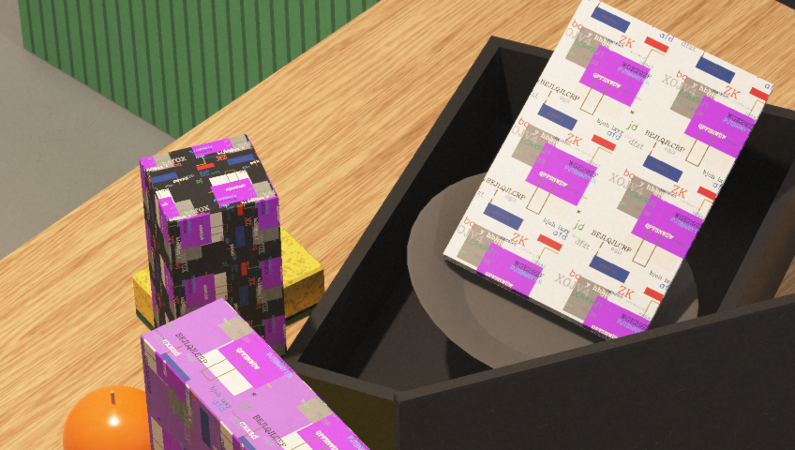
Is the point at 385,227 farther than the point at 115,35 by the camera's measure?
No

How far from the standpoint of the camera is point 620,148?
83.81 inches

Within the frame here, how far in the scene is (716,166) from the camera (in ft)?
6.966

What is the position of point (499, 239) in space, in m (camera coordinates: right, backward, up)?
(0.069, -2.112, -0.010)

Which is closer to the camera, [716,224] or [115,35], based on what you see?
[716,224]

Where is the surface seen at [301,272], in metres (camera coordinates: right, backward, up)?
(-0.067, -2.173, -0.033)

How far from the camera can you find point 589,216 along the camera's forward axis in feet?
6.939

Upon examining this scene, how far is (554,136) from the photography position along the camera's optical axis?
2.133 meters

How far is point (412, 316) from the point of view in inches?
86.20

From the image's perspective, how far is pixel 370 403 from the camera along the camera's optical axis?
2035mm

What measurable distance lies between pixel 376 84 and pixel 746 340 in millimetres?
879

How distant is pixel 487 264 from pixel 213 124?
1.102ft

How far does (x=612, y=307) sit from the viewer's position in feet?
6.875

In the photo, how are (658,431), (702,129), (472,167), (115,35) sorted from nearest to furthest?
(658,431) → (702,129) → (472,167) → (115,35)

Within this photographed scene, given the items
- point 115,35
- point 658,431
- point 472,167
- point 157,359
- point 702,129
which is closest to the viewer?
point 658,431

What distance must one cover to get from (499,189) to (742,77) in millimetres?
185

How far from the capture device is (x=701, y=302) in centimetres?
219.6

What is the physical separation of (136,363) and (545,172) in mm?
312

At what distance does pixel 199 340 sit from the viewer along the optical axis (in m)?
1.770

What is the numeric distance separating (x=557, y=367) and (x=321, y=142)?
84.7 cm

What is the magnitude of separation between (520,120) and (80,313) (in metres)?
0.341

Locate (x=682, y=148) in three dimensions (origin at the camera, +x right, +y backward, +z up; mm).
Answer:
(193, -2128, 52)

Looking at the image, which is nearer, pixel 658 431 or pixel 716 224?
pixel 658 431
